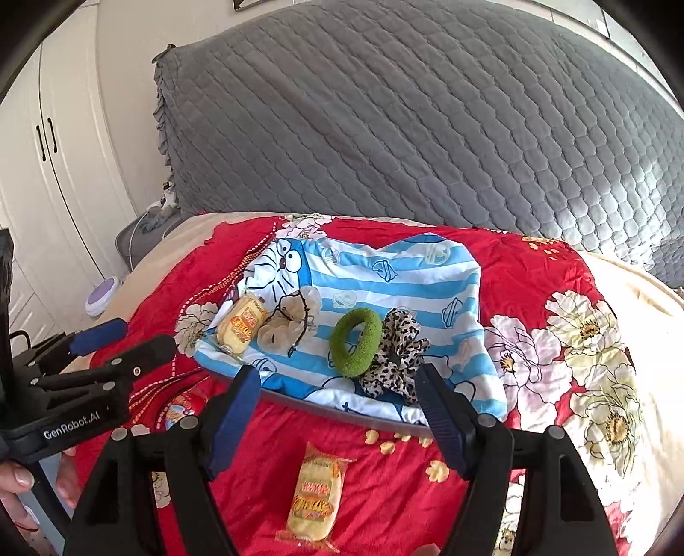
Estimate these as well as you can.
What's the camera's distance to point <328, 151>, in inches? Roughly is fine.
Depth: 20 in.
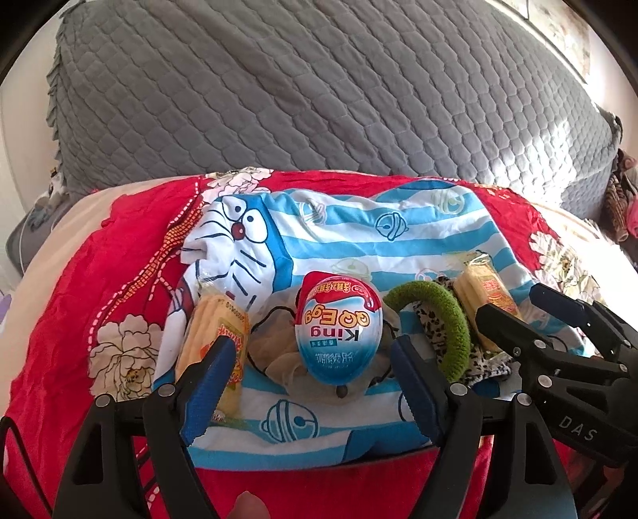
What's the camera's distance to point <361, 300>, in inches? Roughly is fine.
Depth: 5 in.
